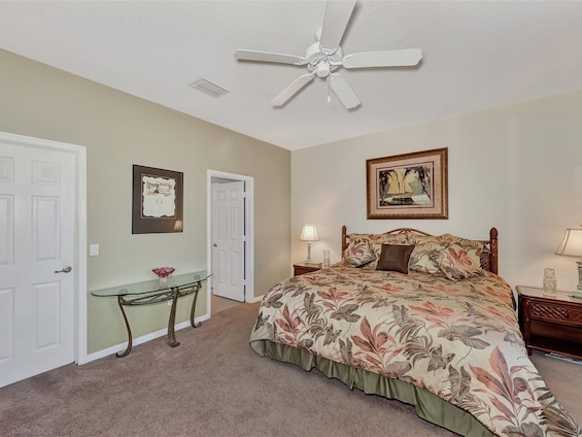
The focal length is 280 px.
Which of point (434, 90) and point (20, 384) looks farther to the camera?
point (434, 90)

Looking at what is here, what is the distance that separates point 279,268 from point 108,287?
9.27 ft

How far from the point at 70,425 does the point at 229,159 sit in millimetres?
3329

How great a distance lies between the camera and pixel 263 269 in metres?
4.82

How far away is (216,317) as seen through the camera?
12.9 feet

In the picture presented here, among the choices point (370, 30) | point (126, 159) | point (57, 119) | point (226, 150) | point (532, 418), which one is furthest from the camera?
point (226, 150)

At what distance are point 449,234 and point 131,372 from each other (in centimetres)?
399

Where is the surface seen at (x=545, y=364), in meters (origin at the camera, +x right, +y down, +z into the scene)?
(2.42, 1.39, 2.68)

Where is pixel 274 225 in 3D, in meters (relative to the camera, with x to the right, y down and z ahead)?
(-0.30, 0.12, 5.06)

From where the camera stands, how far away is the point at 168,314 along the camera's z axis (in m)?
3.43

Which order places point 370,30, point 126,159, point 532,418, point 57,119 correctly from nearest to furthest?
1. point 532,418
2. point 370,30
3. point 57,119
4. point 126,159

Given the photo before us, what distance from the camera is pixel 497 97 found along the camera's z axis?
318cm

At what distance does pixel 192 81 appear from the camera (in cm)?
280

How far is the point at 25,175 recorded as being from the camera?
2.42 m

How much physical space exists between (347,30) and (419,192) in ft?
8.69

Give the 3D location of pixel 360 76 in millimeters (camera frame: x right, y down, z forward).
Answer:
(659, -1353, 2681)

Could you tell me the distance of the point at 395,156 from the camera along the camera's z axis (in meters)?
4.21

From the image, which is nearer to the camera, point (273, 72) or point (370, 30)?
point (370, 30)

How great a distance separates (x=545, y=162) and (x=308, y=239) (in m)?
3.16

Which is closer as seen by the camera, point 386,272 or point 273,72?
point 273,72

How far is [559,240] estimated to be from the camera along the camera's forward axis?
3105 millimetres

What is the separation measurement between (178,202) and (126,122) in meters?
1.06

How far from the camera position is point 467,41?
2164 millimetres
